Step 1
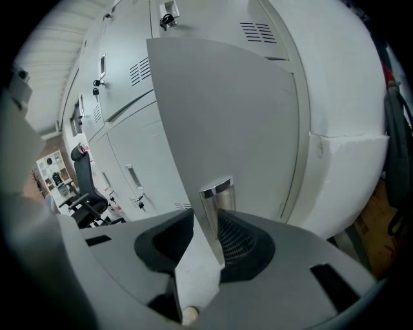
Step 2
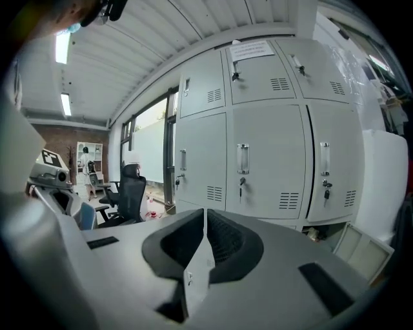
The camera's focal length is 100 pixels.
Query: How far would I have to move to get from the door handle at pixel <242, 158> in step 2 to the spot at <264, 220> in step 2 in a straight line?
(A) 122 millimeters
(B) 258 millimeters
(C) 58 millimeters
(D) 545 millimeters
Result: B
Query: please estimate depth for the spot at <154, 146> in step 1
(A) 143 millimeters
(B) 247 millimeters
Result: B
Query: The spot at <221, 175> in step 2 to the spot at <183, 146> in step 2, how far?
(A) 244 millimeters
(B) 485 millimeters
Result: A
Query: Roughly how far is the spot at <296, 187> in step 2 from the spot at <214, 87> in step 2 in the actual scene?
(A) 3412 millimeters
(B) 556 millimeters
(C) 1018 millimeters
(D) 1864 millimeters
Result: B
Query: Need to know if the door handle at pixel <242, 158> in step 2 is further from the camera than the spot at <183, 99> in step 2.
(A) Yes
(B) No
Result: B
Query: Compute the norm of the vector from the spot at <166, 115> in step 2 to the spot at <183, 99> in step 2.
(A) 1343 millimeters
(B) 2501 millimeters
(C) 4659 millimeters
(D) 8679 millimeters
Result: A
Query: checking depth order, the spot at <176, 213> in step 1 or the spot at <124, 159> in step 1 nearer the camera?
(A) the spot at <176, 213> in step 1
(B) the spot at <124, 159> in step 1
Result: A
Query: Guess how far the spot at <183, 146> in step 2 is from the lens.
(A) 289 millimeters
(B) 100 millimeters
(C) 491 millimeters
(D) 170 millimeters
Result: C
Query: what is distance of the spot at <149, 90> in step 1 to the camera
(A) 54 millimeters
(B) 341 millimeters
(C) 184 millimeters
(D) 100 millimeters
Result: C
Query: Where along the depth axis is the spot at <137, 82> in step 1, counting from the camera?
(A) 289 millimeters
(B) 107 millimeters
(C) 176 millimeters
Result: C
